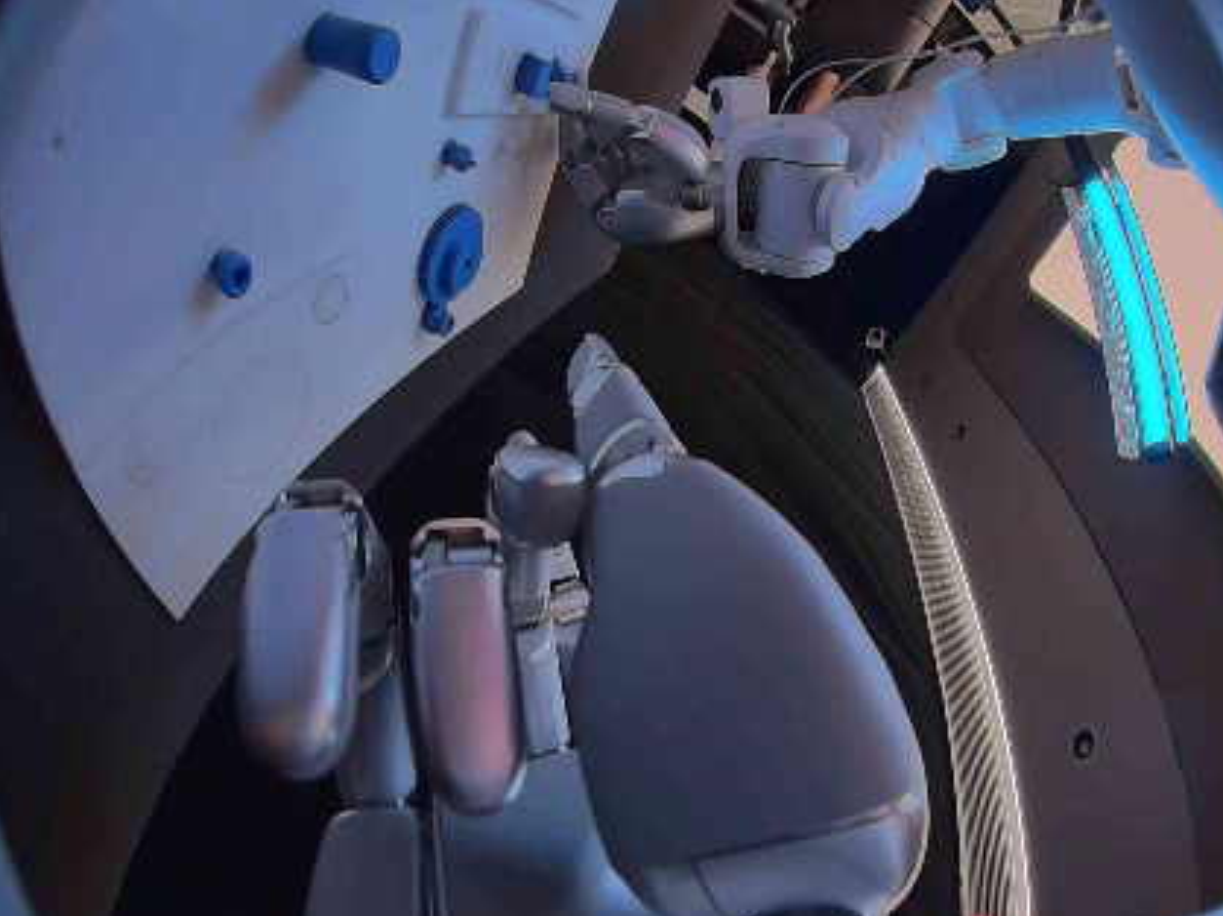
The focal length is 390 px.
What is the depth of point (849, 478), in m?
1.922
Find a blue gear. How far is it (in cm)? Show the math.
Pixel: (454, 256)
Endpoints: (427, 328), (468, 206)
Apparent size = √((468 − 427)² + (328 − 206)²) = 129 px
Real size ≈ 7.7 cm
Depth = focal length × real size / apparent size = 390 × 7.7 / 129 = 23.3 cm
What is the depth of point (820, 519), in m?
1.478
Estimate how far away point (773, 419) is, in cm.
168.2
